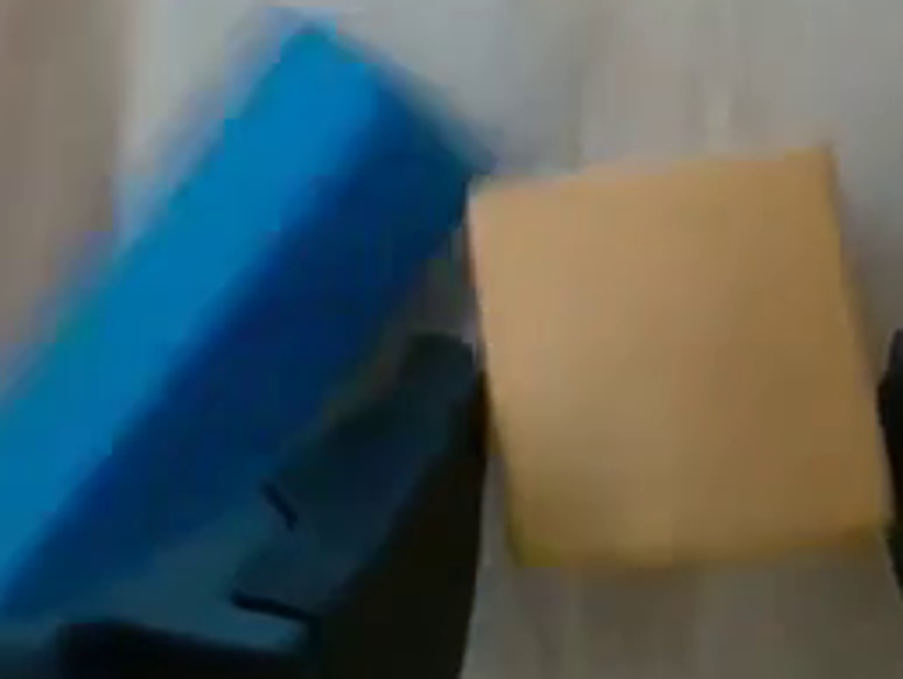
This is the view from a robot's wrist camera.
In the camera view, does sliding the orange block seen at column 673, row 327 toward the blue block seen at column 229, row 316 mean moving it left or right? Answer: left
If the blue block seen at column 229, row 316 tows the orange block seen at column 673, row 327 behind it, which way is the pair heading in the image, right or left? Answer: left
